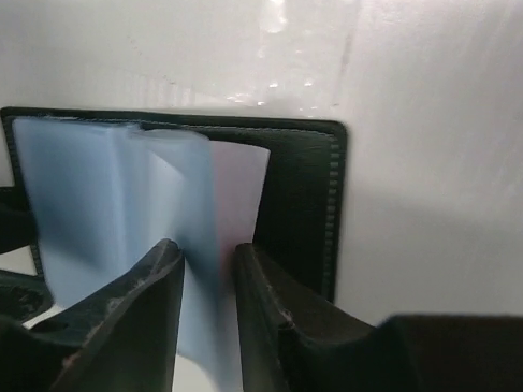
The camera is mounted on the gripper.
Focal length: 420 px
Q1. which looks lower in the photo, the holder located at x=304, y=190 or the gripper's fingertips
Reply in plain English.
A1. In the photo, the gripper's fingertips appear lower than the holder located at x=304, y=190.

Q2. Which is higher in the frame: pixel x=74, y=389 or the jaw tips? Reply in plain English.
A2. The jaw tips are higher in the frame.

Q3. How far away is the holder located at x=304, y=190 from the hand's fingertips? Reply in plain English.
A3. From the end effector fingertips to the holder located at x=304, y=190 it is 4.0 centimetres.

